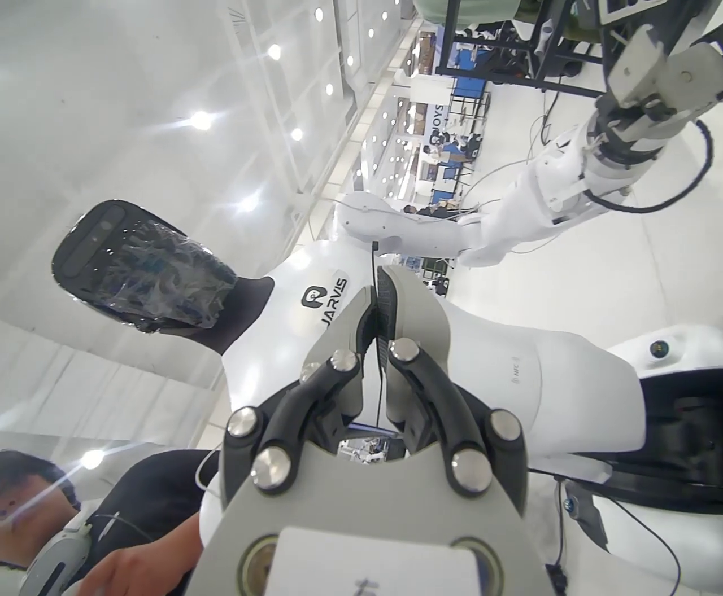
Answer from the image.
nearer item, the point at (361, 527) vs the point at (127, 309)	the point at (361, 527)
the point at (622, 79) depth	183 millimeters
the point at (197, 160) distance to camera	3353 millimeters
